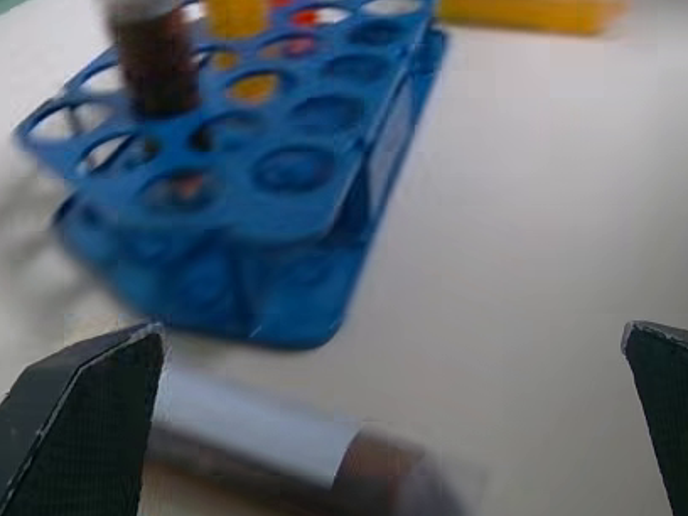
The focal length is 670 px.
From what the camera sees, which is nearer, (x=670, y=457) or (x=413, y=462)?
(x=670, y=457)

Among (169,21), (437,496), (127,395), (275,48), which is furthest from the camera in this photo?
(275,48)

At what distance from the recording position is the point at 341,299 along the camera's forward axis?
220 millimetres

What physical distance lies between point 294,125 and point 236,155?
0.089 ft

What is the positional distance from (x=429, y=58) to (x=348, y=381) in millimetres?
204

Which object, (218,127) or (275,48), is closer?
(218,127)

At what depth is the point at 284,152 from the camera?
21.9 centimetres

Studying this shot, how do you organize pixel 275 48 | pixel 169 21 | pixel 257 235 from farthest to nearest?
pixel 275 48 → pixel 169 21 → pixel 257 235

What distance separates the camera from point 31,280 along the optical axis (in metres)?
0.241

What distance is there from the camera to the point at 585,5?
1.205ft

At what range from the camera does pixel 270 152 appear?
0.217m

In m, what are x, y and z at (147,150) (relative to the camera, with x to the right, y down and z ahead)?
(-0.068, -0.037, 0.233)

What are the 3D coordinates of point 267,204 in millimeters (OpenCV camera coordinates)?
(-22, -15, 195)

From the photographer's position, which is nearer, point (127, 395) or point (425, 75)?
point (127, 395)

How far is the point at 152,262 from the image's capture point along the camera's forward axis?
0.783 feet

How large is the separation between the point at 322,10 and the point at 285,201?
156 mm

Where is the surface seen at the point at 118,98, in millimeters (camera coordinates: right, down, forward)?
(-85, -60, 252)

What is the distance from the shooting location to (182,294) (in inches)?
8.84

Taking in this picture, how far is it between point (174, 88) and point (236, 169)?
1.82 inches

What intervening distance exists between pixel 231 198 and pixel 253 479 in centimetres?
8.5

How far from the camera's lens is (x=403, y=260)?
239mm

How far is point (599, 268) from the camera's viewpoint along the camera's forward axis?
0.750 feet

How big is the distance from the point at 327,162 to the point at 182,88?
0.063 m
